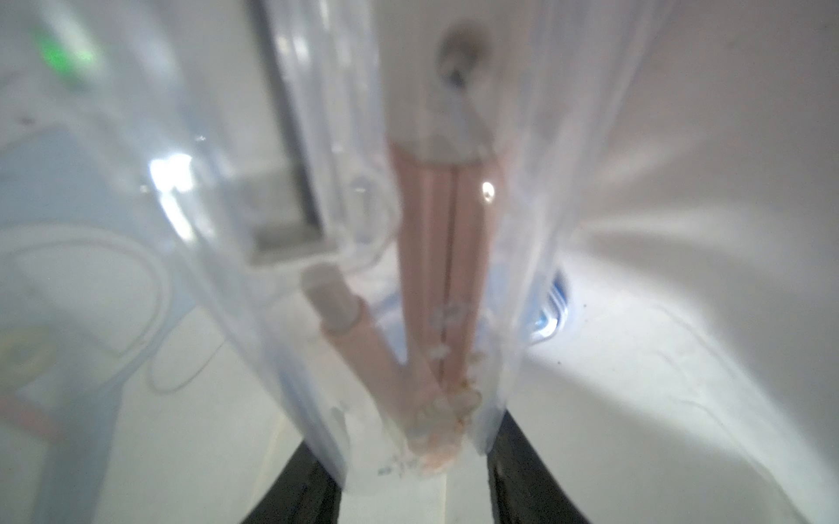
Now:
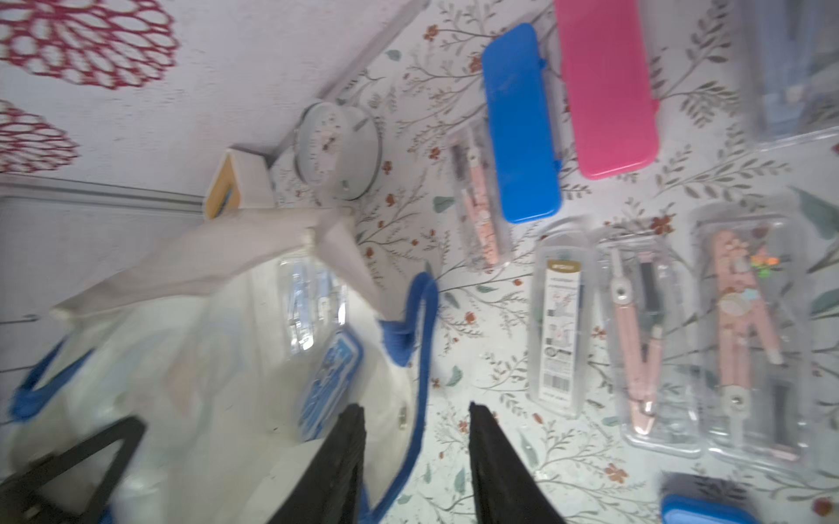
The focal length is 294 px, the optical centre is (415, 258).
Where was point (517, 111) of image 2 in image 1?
out of view
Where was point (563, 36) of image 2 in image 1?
out of view
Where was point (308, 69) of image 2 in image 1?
out of view
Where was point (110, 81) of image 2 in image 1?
out of view
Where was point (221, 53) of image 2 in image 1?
out of view
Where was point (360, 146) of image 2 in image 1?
out of view
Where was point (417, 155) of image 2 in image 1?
out of view
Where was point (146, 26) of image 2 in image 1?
out of view
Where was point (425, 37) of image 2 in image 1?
out of view
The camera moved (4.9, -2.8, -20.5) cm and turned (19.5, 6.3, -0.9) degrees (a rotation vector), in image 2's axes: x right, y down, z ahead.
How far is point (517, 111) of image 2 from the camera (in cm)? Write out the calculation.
Match in image 1: out of view, so can't triangulate
Estimated depth ≈ 26.5 cm
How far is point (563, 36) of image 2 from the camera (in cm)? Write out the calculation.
Match in image 1: out of view, so can't triangulate
Estimated depth ≈ 23.9 cm
